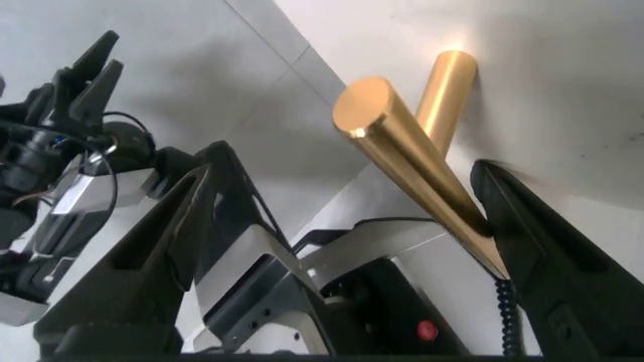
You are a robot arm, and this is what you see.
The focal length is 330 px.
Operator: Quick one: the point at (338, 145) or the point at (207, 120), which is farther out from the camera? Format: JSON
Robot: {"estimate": "point at (338, 145)"}
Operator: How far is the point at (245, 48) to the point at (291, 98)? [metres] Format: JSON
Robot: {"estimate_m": 0.136}
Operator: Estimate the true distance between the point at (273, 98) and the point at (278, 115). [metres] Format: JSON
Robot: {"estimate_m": 0.044}
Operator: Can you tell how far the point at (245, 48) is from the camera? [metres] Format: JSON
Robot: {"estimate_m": 0.599}
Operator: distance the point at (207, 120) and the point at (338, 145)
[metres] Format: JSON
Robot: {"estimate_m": 0.322}
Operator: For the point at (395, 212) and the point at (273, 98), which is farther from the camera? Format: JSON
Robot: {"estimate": "point at (395, 212)"}
